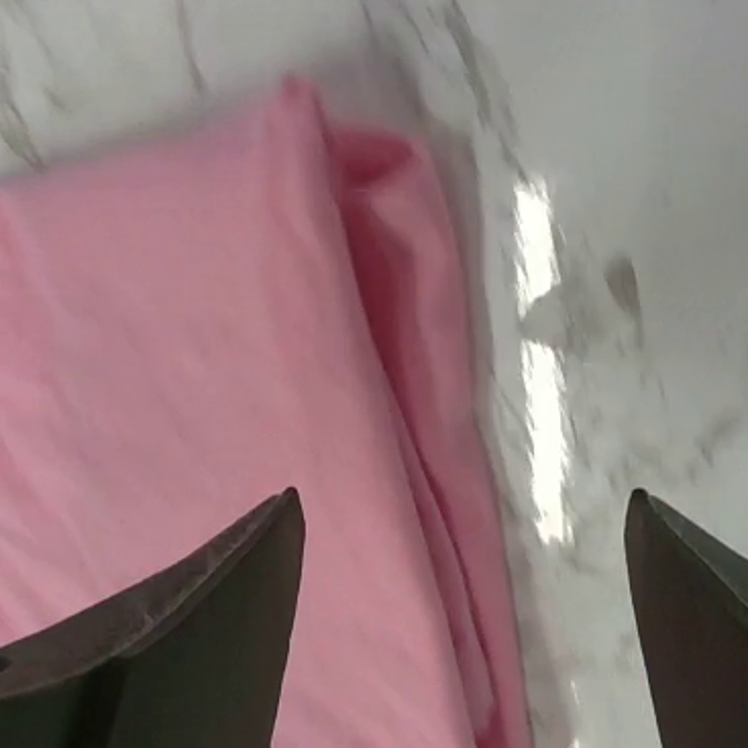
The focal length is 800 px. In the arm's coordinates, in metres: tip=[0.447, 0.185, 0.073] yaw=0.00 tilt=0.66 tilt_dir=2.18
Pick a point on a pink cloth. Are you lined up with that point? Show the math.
Pink cloth: at (84, 361)
Spot straight below the gripper: (555, 420)
Offset right in the picture ≈ -0.137 m
Offset up in the picture ≈ 0.005 m
Picture right, in the arm's axes = (cos(yaw), sin(yaw)) = (cos(0.00), sin(0.00)) = (1.000, 0.000)
Picture up, in the arm's axes = (-sin(yaw), cos(yaw)) = (0.000, 1.000)
Move = offset right * picture right + offset up * picture up = -0.137 * (1.000, 0.000) + 0.005 * (0.000, 1.000) = (-0.137, 0.005) m
Goal = tip + move = (0.447, 0.185) + (-0.137, 0.005) = (0.310, 0.190) m
Distance to move = sqrt((-0.137)^2 + 0.005^2) = 0.137 m
Lined up (within 0.02 m)? 0.137 >= 0.02, so no
